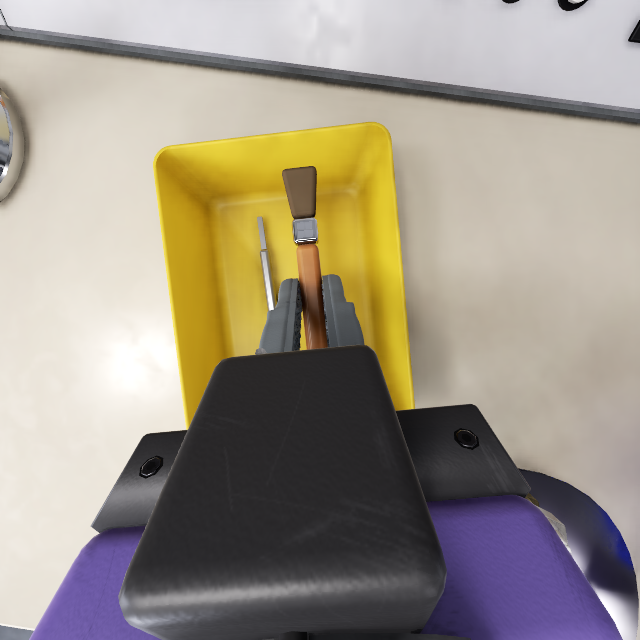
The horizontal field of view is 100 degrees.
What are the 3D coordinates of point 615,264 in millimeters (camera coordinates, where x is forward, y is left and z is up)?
(248, -277, 52)

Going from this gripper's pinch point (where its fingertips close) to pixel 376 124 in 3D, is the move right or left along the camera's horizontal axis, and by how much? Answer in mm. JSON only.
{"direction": "right", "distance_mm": 44}

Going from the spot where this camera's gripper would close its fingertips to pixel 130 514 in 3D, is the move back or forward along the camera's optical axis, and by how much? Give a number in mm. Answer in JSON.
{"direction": "back", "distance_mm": 118}

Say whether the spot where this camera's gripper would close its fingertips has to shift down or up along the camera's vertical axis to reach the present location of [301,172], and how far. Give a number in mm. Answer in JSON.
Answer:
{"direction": "up", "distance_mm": 68}

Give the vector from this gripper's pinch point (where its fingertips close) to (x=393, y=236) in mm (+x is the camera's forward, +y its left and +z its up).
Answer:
(24, -58, 41)

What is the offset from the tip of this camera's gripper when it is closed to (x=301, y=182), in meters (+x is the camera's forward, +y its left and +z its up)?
(-0.009, 0.006, 0.062)

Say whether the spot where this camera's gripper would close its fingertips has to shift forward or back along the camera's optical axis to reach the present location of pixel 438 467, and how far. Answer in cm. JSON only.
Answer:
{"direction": "back", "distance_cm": 11.6}

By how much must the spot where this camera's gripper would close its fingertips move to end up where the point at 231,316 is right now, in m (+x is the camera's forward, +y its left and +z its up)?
(0.087, 0.080, -0.016)

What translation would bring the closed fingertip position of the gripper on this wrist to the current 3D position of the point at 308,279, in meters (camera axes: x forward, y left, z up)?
(-0.007, 0.002, 0.005)

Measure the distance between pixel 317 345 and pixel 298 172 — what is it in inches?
4.10

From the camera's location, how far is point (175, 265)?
0.198 m

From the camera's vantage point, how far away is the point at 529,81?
0.230 meters

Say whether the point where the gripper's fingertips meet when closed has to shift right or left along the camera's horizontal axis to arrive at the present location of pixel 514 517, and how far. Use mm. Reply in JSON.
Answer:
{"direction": "right", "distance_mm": 37}

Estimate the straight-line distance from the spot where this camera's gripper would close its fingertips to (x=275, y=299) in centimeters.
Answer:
8.6

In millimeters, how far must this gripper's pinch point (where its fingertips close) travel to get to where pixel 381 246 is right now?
82

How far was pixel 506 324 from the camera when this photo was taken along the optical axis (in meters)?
0.253

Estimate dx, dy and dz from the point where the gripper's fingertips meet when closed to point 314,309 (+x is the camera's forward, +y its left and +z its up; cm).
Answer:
(-0.7, -0.2, -1.3)

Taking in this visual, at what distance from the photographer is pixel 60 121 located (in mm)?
252
